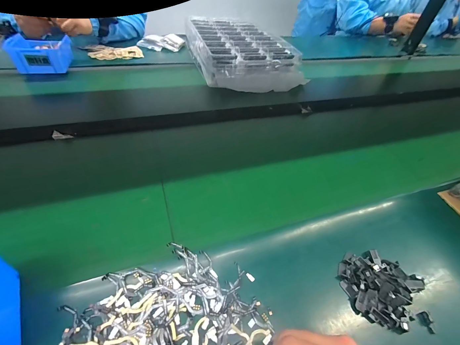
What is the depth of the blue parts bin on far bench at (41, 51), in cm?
63.3
